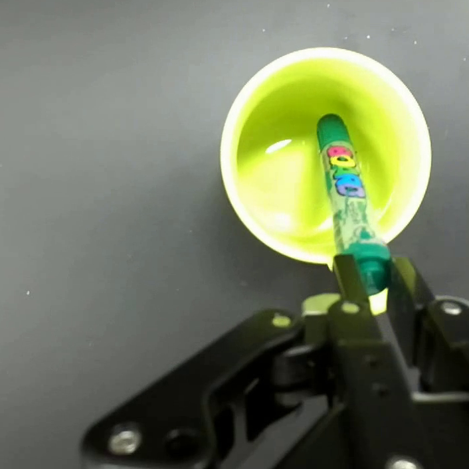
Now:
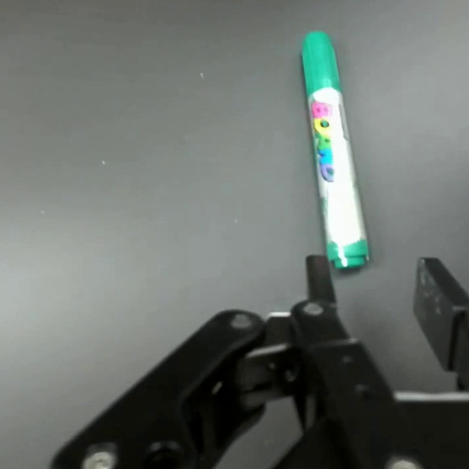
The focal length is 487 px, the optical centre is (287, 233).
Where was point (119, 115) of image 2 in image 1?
out of view
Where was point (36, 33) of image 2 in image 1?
out of view
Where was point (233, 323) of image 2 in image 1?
on the gripper
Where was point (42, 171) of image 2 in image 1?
out of view
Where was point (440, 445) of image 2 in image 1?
on the gripper
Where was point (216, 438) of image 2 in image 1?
on the gripper
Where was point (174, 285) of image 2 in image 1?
out of view
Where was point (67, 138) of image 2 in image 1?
out of view
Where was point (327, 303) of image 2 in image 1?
on the gripper
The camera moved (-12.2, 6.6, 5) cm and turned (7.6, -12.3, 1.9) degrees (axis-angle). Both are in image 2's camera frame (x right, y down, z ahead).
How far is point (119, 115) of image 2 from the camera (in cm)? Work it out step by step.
Match in image 1: out of view, so can't triangulate
Depth by eye ~ 26.5 cm
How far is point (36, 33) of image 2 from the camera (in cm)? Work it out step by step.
Match in image 1: out of view, so can't triangulate
Depth by eye ~ 27.5 cm
